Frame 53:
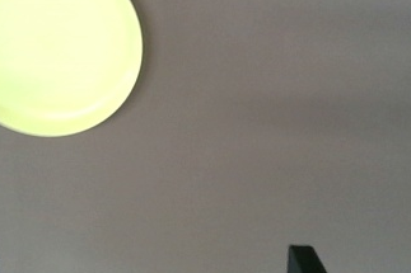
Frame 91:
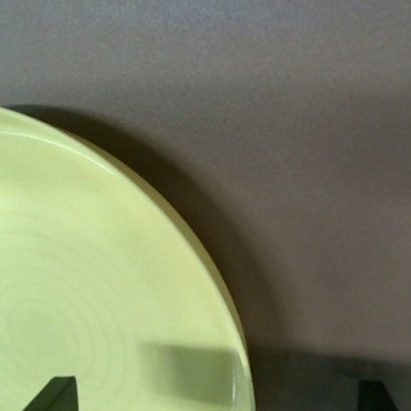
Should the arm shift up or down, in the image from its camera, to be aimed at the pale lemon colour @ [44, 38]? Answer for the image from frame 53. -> Up
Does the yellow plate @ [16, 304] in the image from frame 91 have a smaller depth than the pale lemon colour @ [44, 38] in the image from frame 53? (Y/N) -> Y
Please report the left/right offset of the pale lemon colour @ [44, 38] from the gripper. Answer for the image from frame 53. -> Left by 116 mm
